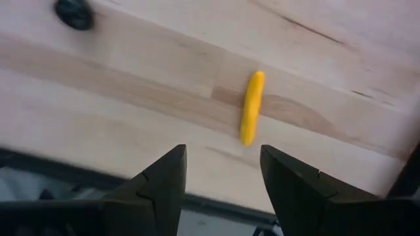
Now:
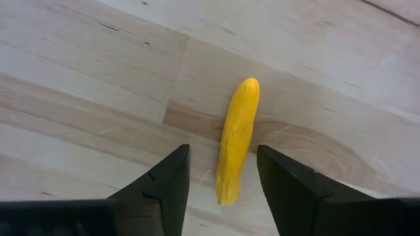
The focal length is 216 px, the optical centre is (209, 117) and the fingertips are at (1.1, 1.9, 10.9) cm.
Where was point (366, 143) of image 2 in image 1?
[325, 108]
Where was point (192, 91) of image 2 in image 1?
[227, 79]
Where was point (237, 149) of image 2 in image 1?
[253, 113]
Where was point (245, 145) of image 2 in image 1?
[257, 111]
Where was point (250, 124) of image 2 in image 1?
[260, 98]
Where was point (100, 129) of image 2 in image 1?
[174, 102]
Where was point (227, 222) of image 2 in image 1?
[246, 162]
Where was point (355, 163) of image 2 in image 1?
[318, 119]
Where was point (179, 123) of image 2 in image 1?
[219, 98]
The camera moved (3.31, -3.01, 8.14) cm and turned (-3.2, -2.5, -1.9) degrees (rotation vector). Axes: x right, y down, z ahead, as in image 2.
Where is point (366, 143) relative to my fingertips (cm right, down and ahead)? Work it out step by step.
Same point in image 1: (325, 108)
Lens distortion: small
With the camera's turn undone = (325, 108) rotated by (3.2, 2.5, 1.9) degrees = (338, 100)
Disparity in y = 100 - 143 = -43 px
Pixels from centre = 100 - 117 = -17 px
Depth = (focal length · move down - pixels from centre · move ahead) / disparity = (216 · (-3.01) - (-17) · 8.14) / (-43) = (-650.16 - (-138.38)) / (-43) = -511.78 / (-43) = 11.9 cm
Right of the camera ≈ 8.8 cm
Down from the camera ≈ 1.5 cm
Offset = (right, down, depth) - fingertips = (8.8, 1.5, 11.9) - (1.1, 1.9, 10.9) = (7.7, -0.4, 1.0) cm
Between the fingers? no
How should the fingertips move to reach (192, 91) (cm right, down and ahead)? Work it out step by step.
Same point in image 1: (227, 79)
Lens distortion: small
With the camera's turn undone = (227, 79) rotated by (3.2, 2.5, 1.9) degrees = (238, 67)
Disparity in x = 238 - 192 = 46 px
Pixels from centre = 238 - 209 = 29 px
Depth = (focal length · move right - pixels from centre · move ahead) / disparity = (216 · 3.31 - 29 · 8.14) / 46 = (714.96 - 236.06) / 46 = 478.9 / 46 = 10.4 cm
Right of the camera = (x - centre x) · depth / focal length = (192 - 209) · 10.4 / 216 = -0.8 cm
Down from the camera = (y - centre y) · depth / focal length = (91 - 117) · 10.4 / 216 = -1.3 cm
Offset = (right, down, depth) - fingertips = (-0.8, -1.3, 10.4) - (1.1, 1.9, 10.9) = (-1.9, -3.2, -0.5) cm
Between the fingers? no
